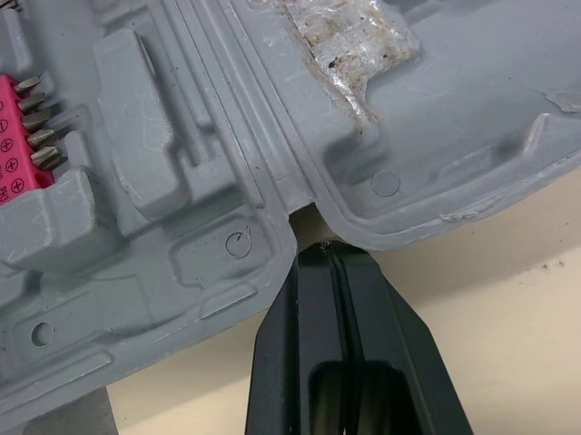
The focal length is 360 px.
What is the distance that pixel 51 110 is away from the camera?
12.9 cm

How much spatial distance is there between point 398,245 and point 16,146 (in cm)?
12.2

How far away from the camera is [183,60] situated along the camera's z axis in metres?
0.114

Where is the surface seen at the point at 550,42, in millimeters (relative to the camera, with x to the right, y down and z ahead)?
(71, -49, 96)

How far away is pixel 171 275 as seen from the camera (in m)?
0.107

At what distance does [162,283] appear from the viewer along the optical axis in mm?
107

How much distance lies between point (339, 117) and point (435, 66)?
0.035m

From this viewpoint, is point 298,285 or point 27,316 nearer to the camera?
point 298,285

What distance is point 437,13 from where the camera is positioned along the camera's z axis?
0.104m

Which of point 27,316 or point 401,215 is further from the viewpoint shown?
point 27,316

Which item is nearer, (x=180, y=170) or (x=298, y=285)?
(x=298, y=285)

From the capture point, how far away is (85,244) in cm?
10.4

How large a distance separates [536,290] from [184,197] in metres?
0.107

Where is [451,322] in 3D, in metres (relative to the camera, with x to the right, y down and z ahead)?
(0.048, 0.030, 0.105)

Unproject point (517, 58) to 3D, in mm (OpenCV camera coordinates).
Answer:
(63, -45, 97)

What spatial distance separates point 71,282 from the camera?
0.371 feet

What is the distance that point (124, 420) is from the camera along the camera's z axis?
117 mm

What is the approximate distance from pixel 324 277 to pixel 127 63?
96 millimetres

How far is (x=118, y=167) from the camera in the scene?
105 mm

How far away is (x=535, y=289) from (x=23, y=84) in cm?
18.5
